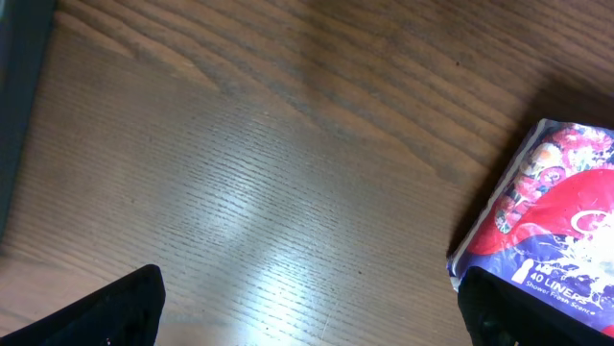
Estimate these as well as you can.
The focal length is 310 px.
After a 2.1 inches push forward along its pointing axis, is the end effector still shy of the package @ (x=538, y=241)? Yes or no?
yes
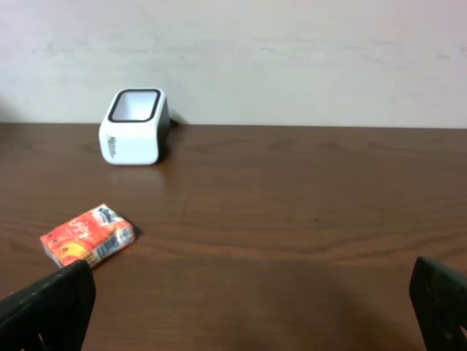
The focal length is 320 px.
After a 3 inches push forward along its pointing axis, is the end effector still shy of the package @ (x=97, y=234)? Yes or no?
yes
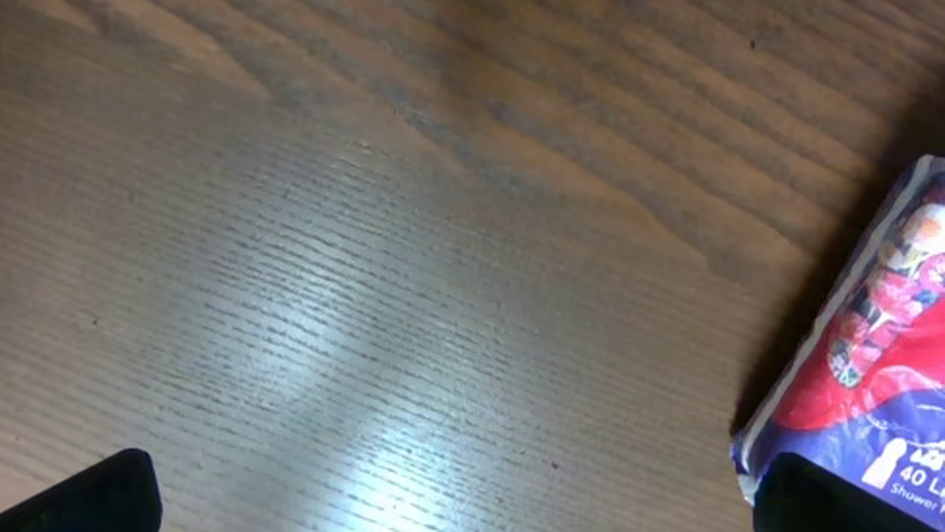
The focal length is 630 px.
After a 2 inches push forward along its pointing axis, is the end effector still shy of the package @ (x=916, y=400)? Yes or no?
yes
